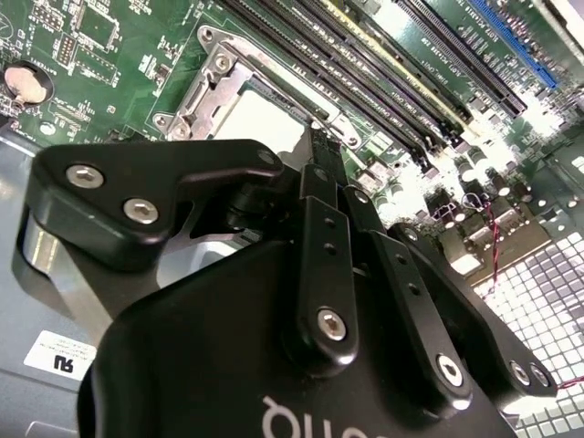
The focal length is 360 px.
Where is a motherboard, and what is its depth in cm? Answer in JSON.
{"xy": [444, 99], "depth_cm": 19.1}
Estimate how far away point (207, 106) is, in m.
0.192
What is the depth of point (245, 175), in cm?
10.7
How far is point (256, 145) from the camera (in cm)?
12.0
